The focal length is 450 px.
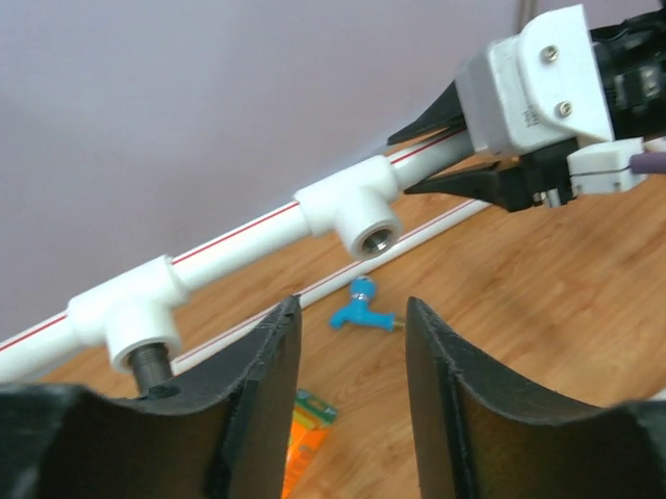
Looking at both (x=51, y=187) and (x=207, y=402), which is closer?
(x=207, y=402)

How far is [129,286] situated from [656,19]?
0.305 meters

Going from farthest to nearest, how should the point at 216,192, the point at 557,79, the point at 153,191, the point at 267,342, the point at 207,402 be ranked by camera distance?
the point at 216,192 → the point at 153,191 → the point at 557,79 → the point at 267,342 → the point at 207,402

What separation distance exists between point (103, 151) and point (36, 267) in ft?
0.646

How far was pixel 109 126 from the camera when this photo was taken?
1.939 ft

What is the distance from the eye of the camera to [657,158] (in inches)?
5.34

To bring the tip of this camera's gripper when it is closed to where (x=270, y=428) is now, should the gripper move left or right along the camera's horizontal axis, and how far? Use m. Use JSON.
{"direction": "left", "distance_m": 0.019}

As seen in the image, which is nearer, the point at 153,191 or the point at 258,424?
the point at 258,424

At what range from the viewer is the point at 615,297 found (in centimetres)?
61.3

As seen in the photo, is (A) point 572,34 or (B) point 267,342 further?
(A) point 572,34

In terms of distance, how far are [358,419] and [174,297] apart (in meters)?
0.391

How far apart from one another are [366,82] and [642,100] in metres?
0.632

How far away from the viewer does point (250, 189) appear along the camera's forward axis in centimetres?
78.5

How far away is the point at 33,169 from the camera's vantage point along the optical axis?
22.47 inches

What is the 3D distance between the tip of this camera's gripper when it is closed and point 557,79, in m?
0.109

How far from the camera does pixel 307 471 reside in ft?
1.841

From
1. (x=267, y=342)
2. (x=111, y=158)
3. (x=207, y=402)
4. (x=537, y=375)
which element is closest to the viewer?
(x=207, y=402)

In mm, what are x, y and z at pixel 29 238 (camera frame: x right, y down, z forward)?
(-405, -14, 619)

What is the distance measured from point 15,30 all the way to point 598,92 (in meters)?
0.561

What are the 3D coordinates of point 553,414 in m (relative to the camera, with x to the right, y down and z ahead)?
(0.031, 0.023, 0.062)

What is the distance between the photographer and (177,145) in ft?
2.165

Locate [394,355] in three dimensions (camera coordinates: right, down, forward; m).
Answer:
(0.088, 0.149, 0.629)

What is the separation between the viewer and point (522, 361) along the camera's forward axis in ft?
1.928

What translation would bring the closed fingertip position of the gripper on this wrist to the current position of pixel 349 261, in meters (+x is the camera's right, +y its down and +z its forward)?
(0.020, 0.001, 0.593)

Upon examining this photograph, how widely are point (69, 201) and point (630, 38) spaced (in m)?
0.645

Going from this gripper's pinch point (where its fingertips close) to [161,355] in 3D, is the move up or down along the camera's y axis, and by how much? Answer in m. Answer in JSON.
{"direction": "down", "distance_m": 0.040}

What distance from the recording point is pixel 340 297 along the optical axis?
27.68 inches
